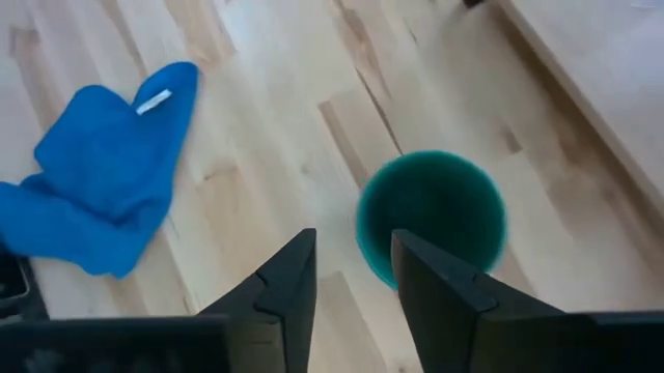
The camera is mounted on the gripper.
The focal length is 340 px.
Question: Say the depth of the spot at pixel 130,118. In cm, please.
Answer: 30.3

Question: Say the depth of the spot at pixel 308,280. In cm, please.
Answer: 7.9

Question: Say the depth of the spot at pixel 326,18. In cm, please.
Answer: 30.1

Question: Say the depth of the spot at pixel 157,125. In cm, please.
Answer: 30.0

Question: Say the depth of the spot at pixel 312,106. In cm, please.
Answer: 29.8

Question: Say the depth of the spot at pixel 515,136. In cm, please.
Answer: 27.3

